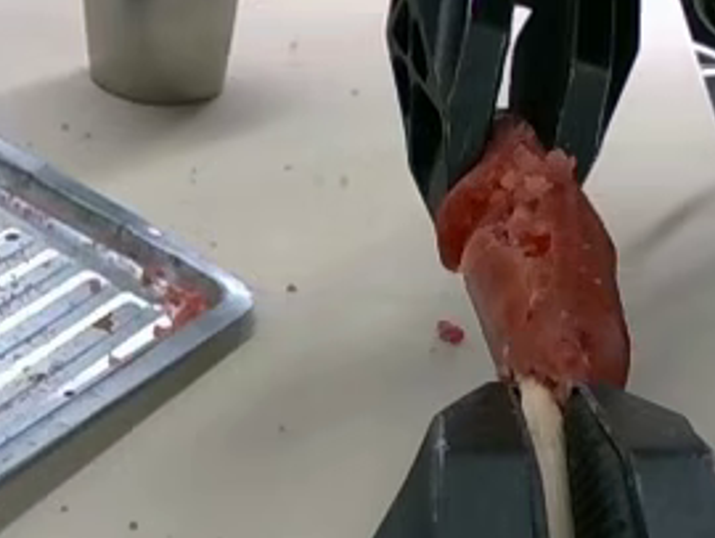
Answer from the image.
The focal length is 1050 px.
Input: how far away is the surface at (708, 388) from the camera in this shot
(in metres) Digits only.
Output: 0.266
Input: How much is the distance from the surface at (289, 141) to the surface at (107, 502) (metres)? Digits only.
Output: 0.182
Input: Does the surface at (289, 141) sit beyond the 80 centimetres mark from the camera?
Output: No
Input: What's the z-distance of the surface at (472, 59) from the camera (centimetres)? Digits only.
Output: 15.9
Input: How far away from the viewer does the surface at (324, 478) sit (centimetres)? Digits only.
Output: 21.7
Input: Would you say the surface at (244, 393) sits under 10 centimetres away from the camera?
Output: No
